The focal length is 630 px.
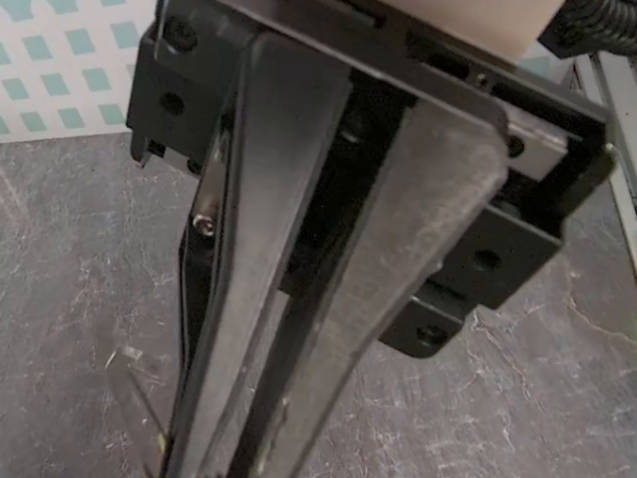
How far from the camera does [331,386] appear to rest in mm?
103

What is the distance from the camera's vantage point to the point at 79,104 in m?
0.759

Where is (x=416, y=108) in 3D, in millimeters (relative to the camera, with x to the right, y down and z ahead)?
(17, -23, 123)

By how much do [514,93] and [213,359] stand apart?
8.6cm

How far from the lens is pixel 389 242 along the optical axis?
0.113 meters

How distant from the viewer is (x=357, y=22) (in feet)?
0.437

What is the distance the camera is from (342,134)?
0.433ft

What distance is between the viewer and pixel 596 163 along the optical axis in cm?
14.5

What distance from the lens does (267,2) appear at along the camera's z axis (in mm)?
128

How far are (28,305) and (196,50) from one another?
501 mm

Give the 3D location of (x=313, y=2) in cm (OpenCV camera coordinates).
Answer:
(-0.2, -4.6, 13.3)

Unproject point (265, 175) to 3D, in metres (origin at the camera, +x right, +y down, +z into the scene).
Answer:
(-0.010, -0.011, 0.111)

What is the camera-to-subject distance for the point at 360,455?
1.395 ft

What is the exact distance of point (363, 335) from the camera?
4.22 inches
